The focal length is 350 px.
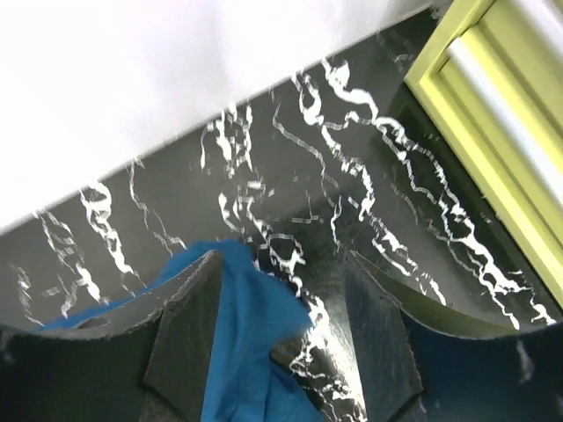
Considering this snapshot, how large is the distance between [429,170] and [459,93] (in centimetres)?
6.9

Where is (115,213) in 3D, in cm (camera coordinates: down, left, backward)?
(-0.1, 15.5, -31.3)

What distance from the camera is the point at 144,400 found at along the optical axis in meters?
0.069

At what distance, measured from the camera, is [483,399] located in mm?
51

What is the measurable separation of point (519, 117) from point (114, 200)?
1.094 ft

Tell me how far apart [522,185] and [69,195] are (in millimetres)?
392

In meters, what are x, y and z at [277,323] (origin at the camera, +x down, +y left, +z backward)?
(0.092, 0.006, -0.290)

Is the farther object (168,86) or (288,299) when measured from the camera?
(288,299)

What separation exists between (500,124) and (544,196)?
64mm

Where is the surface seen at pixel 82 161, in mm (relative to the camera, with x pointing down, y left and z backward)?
(-44, 166, -280)

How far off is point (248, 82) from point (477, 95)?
186 mm

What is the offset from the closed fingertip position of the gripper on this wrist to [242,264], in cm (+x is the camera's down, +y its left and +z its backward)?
(2.3, 3.5, -14.6)

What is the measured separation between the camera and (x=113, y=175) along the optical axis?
1.046ft

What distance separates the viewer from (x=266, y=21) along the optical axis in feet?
0.797

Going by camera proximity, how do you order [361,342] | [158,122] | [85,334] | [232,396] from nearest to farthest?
[85,334]
[361,342]
[232,396]
[158,122]

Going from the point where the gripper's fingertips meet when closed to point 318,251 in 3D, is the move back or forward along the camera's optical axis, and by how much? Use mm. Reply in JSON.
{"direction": "forward", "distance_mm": 155}

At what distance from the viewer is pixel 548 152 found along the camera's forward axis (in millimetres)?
232

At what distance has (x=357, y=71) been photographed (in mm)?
330

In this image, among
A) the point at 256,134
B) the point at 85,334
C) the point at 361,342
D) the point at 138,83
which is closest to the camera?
the point at 85,334

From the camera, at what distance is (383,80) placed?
32.8 cm

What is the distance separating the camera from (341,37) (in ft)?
1.032

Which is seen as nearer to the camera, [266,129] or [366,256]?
[366,256]

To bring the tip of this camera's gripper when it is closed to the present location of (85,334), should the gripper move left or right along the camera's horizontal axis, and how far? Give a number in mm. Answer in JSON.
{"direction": "left", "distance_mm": 35}

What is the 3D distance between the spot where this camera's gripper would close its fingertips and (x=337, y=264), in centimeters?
16.2

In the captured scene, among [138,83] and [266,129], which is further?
[266,129]

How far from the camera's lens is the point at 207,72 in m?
0.261

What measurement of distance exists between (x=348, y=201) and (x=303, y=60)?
5.41 inches
